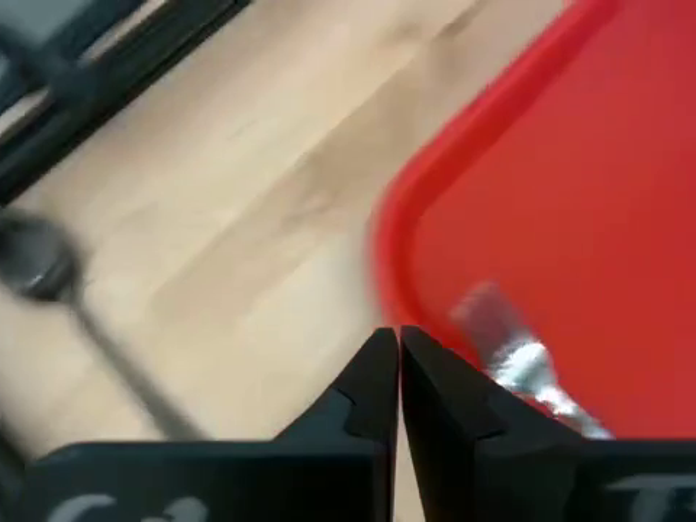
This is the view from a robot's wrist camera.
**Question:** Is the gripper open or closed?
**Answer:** The gripper looks closed, with its fingertips together.

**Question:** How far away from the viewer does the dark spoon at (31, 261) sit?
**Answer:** 9.9 inches

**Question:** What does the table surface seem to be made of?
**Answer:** Light-coloured wood

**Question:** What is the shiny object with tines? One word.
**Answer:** Fork

